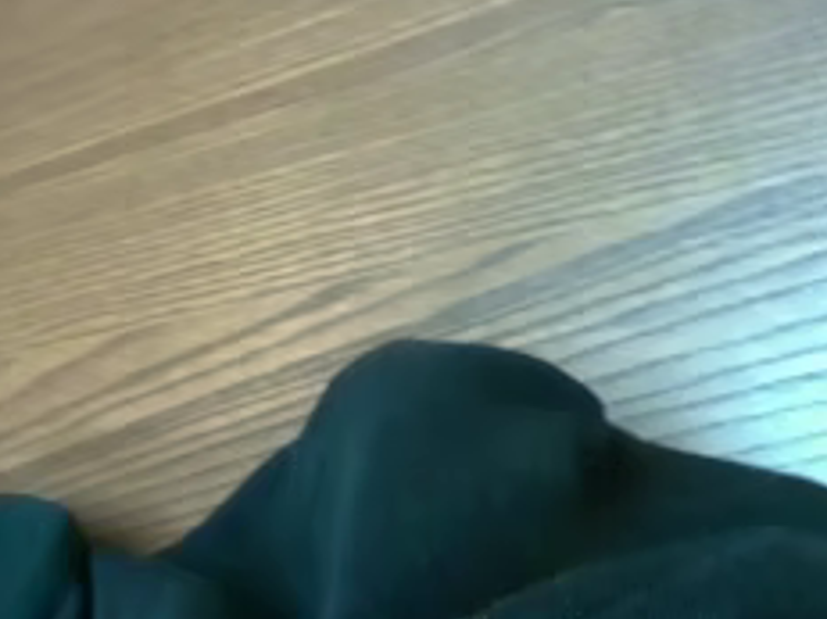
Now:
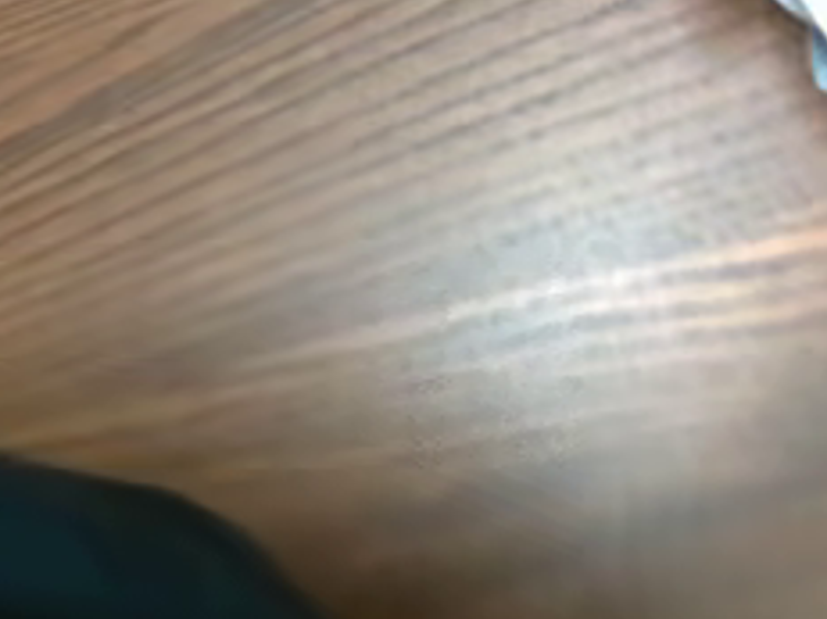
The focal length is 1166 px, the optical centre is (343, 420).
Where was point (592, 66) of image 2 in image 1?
out of view
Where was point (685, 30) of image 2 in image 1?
out of view
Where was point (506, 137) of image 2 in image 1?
out of view
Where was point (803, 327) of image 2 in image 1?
out of view
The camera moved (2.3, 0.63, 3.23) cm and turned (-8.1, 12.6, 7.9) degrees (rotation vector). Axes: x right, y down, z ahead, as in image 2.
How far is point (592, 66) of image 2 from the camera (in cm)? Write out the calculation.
Same point in image 1: out of view, so can't triangulate
Estimated depth ≈ 35.1 cm
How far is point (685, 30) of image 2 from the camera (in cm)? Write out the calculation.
Same point in image 1: out of view, so can't triangulate
Estimated depth ≈ 34.4 cm
